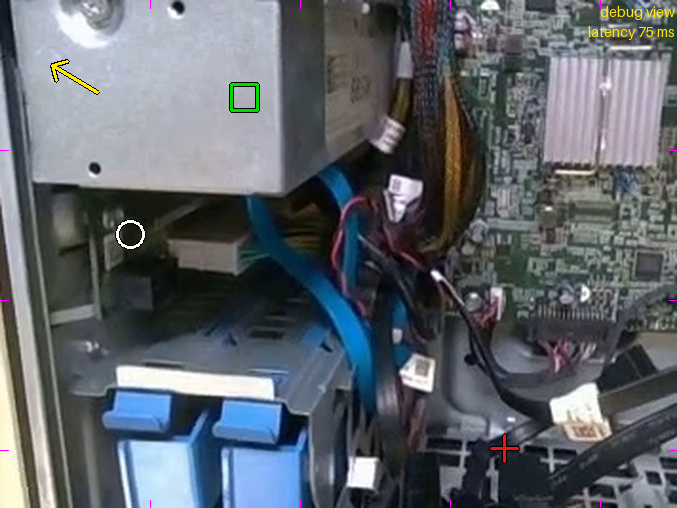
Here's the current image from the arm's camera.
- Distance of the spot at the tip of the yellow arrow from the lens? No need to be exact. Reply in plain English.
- In camera coordinates, the spot at the tip of the yellow arrow has a depth of 0.18m.
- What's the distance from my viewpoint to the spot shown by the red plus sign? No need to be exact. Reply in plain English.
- From where the picture was taken, the spot shown by the red plus sign is about 0.32m away.
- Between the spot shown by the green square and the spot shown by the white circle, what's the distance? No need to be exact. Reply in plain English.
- The actual distance between the spot shown by the green square and the spot shown by the white circle is close to 0.08m.
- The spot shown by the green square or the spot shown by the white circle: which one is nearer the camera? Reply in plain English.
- Between the spot shown by the green square and the spot shown by the white circle, the lens is nearest to the spot shown by the green square.
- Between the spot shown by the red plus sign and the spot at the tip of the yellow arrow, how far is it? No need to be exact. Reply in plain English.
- A straight line from the spot at the tip of the yellow arrow to the spot shown by the red plus sign would be 0.24m long.
